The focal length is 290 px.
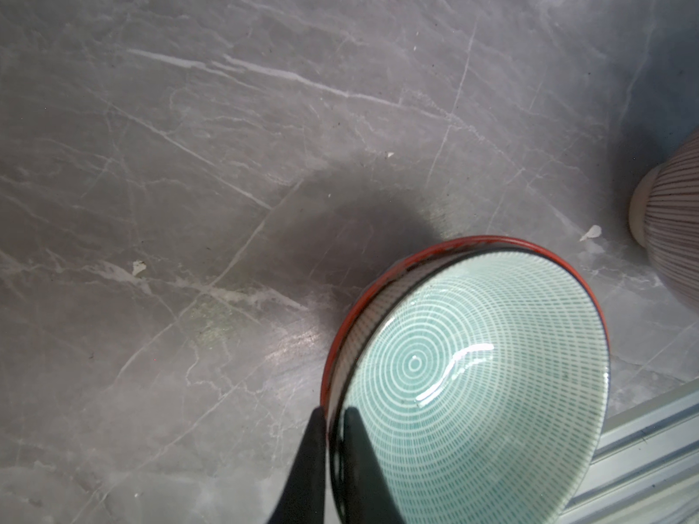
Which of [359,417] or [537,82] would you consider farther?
[537,82]

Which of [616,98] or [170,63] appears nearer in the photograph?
[170,63]

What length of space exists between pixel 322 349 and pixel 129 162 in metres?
0.130

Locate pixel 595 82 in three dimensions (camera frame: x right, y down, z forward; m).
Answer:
(0.129, -0.088, 0.159)

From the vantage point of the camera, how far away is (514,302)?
0.127m

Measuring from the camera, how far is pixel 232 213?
0.471ft

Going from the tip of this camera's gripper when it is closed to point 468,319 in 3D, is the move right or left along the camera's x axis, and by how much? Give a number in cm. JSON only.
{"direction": "right", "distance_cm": 5.9}

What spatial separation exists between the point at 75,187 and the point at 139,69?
0.193 ft

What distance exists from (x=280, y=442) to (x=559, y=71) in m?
0.244

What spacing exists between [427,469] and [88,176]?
0.648ft

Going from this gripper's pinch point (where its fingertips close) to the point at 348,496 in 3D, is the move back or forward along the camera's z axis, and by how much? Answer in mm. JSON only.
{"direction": "back", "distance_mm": 26}

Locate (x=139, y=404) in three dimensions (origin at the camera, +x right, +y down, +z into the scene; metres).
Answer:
(-0.115, 0.073, 0.156)

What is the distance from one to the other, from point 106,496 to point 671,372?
0.362m

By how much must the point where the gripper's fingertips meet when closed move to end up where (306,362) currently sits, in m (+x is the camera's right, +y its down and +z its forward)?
(-0.019, 0.004, 0.072)

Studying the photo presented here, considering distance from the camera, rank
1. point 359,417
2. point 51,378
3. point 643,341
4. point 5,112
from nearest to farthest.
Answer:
point 359,417 → point 5,112 → point 51,378 → point 643,341

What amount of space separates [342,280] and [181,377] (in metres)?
0.101

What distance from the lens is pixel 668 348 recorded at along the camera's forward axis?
0.204 metres

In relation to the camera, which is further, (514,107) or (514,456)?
(514,107)

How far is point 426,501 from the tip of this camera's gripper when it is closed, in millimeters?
63

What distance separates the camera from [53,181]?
12.8 centimetres

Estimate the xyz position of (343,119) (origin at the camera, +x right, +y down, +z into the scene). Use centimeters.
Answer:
(-0.3, -6.5, 14.3)

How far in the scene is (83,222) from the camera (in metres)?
0.134

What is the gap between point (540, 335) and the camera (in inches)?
5.08

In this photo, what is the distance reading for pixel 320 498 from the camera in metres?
0.062

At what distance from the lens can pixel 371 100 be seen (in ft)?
0.470

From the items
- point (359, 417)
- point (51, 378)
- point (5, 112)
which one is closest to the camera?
point (359, 417)

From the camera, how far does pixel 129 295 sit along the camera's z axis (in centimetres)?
14.4
